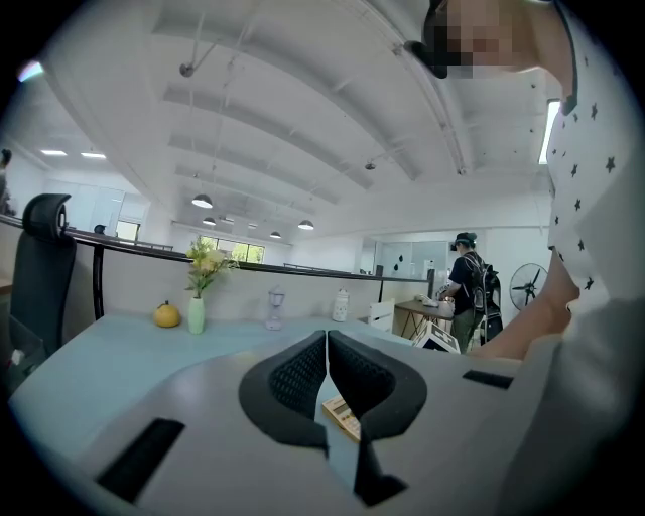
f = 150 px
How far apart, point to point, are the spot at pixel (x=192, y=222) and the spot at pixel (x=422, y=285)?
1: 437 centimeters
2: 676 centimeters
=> 2
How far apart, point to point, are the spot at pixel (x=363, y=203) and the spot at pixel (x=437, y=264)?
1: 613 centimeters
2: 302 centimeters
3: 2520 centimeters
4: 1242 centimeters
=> 2
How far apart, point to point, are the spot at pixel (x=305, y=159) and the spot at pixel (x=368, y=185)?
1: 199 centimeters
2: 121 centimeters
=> 1
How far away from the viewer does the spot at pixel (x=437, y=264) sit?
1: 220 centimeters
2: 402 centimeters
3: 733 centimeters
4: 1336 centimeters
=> 2
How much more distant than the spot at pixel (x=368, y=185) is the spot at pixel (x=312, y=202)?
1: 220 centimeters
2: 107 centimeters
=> 2
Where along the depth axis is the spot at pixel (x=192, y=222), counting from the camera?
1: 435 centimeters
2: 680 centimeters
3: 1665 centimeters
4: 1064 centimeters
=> 1
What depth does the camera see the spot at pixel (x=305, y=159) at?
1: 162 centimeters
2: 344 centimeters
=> 2
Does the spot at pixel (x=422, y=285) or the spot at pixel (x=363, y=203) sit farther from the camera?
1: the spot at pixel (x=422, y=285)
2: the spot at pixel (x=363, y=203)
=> 2
